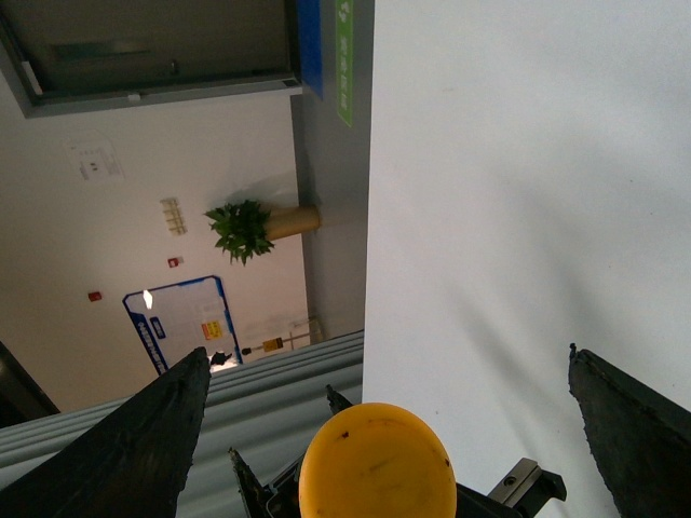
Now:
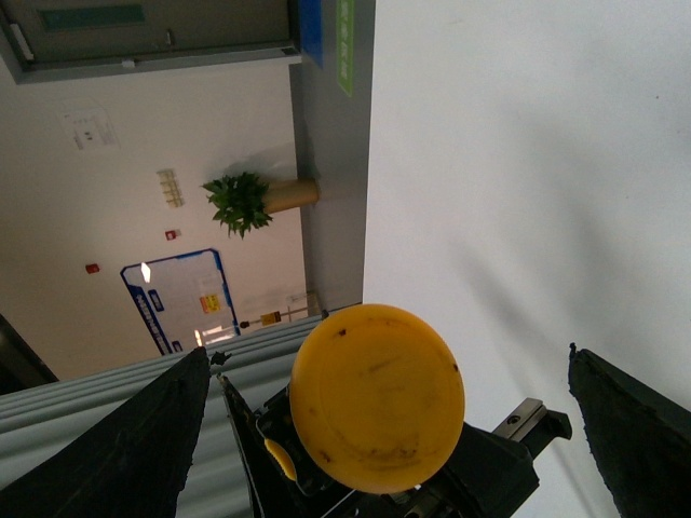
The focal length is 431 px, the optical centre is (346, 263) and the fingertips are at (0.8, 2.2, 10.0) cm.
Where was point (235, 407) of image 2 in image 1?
[246, 483]
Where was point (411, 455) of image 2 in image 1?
out of view
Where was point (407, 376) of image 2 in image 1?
[404, 474]
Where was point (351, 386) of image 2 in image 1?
[354, 486]
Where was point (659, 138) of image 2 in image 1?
[635, 216]
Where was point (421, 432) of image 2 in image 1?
out of view
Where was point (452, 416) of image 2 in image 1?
[445, 509]
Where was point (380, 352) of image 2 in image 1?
[379, 452]
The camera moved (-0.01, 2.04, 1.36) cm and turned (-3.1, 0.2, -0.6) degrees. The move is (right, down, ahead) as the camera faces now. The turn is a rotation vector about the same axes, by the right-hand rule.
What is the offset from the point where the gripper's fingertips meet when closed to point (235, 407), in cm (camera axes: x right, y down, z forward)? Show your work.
Same point in image 1: (246, 483)
Lens distortion: small
With the camera's turn undone = (246, 483) rotated by (3.1, -0.2, 0.6) degrees = (245, 454)
Disparity in y = 454 − 407 = 47 px
Pixels from centre = 454 − 263 = 191 px
Depth = (focal length × move down − pixels from centre × move ahead) / disparity = (431 × 2.04 − 191 × 1.36) / 47 = (879.24 − 259.76) / 47 = 619.48 / 47 = 13.2 cm
Right of the camera = (x − centre x) × depth / focal length = (235 − 346) × 13.2 / 431 = -3.4 cm
Down from the camera = (y − centre y) × depth / focal length = (407 − 263) × 13.2 / 431 = 4.4 cm
Offset = (right, down, depth) − fingertips = (-3.4, 4.4, 13.2) − (0.8, 2.2, 10.0) = (-4.2, 2.2, 3.2) cm
Between the fingers? no
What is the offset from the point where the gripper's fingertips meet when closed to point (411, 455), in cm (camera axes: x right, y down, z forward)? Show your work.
Same point in image 1: out of view, so can't triangulate
Depth by eye ≈ 8.2 cm
Right of the camera = (x − centre x) × depth / focal length = (411 − 346) × 8.2 / 431 = 1.2 cm
Down from the camera = (y − centre y) × depth / focal length = (455 − 263) × 8.2 / 431 = 3.7 cm
Offset = (right, down, depth) − fingertips = (1.2, 3.7, 8.2) − (0.8, 2.2, 10.0) = (0.4, 1.5, -1.8) cm
Between the fingers? yes
